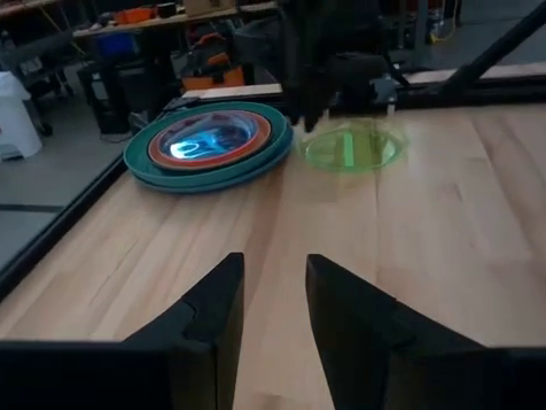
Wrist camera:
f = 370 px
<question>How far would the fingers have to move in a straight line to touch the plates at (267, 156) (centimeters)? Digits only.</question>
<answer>40.9</answer>
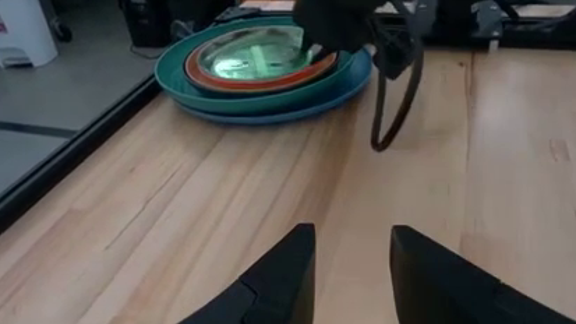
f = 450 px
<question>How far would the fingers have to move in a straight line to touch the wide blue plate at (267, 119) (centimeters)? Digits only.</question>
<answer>38.8</answer>
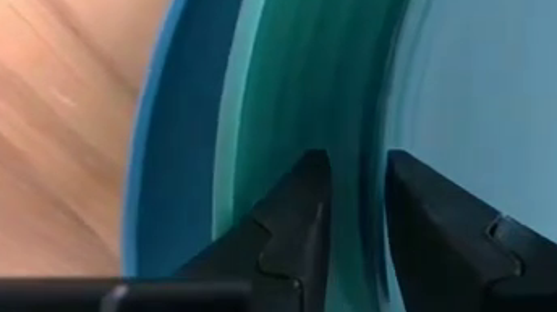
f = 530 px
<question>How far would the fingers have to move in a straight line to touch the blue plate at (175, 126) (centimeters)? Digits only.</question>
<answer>3.9</answer>
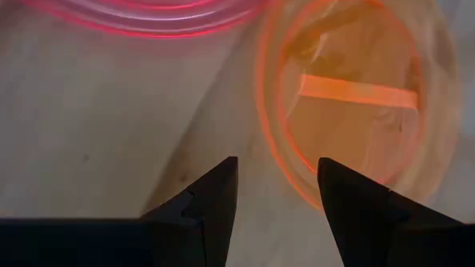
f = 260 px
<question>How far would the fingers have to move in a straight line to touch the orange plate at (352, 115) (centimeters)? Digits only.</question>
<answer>7.1</answer>
